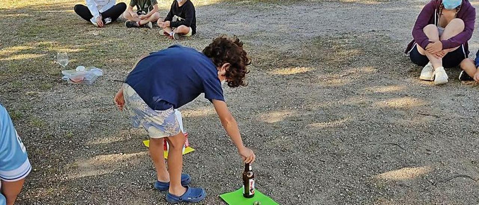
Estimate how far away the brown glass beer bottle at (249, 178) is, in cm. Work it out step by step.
Edge pixels: (247, 162), (248, 198)
Actual span ≈ 20.7 cm
Span in the image = √((248 - 247)² + (198 - 162)²) = 36 px
Focal length ≈ 470 px
Distance from the camera = focal length × actual span / span in the image = 470 × 20.7 / 36 = 270.2 cm
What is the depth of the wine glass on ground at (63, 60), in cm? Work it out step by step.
Edge pixels: (64, 52), (64, 68)
Actual span ≈ 17.7 cm
Span in the image = 68 - 52 = 16 px
Distance from the camera = focal length × actual span / span in the image = 470 × 17.7 / 16 = 519.9 cm
